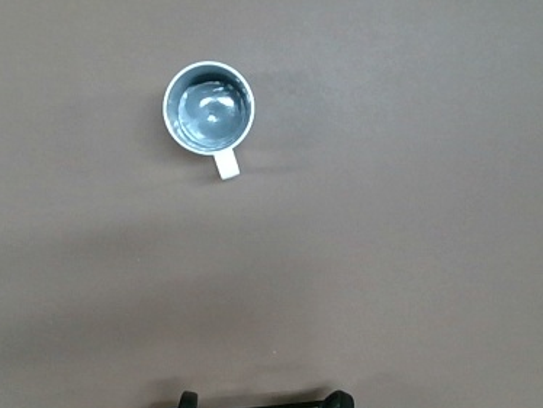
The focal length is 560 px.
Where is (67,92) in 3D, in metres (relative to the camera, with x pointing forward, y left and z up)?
(0.586, 0.216, 0.118)

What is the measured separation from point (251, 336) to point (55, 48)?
0.375 m

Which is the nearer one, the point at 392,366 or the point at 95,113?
the point at 95,113

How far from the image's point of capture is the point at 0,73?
579 mm

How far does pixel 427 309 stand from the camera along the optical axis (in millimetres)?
634

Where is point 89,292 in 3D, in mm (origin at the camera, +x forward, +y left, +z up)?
(611, 203, -99)

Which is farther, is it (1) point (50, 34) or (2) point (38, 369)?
(2) point (38, 369)

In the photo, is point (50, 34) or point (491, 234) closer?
point (50, 34)

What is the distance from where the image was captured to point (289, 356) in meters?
0.632

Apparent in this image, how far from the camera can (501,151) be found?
0.618 meters

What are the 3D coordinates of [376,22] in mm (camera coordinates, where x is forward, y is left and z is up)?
(595, -108, 188)

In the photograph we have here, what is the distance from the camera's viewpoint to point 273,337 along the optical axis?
24.75 inches

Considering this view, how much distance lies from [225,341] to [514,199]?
1.158ft

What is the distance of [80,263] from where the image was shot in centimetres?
60.7

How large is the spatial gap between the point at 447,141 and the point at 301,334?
0.865ft

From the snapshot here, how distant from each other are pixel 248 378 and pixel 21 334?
263mm

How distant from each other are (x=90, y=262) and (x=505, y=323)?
1.537 feet

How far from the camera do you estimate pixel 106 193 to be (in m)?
0.600

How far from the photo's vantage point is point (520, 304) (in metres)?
0.639

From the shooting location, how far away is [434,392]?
646mm

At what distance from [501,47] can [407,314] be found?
0.989 ft
